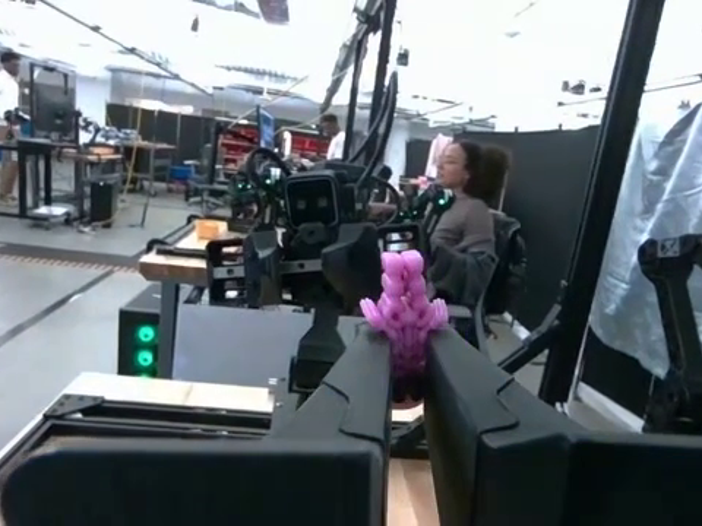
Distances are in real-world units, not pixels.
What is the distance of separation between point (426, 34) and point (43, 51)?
4.08 metres

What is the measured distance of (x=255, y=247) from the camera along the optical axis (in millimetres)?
389

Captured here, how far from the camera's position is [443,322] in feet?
0.33

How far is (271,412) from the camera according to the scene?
0.77m

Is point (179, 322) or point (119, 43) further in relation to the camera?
point (119, 43)

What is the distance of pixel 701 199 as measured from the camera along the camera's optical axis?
2155 mm

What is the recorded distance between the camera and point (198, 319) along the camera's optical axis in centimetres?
164.1

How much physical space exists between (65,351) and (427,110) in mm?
4166

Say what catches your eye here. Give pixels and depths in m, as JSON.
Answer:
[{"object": "purple trinket", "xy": [404, 306], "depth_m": 0.098}]

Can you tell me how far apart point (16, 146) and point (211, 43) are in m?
2.32

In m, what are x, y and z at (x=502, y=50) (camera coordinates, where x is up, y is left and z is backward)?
(2.296, -1.634, -5.069)

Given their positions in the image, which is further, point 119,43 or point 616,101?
point 119,43

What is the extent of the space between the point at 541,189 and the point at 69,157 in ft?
15.99

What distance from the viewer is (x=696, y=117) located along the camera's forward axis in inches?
89.85

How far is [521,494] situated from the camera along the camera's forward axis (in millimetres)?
54

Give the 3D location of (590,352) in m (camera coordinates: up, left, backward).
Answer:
(-0.574, -1.526, -2.972)

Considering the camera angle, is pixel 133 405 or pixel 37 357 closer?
pixel 133 405

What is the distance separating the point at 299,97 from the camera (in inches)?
209.58
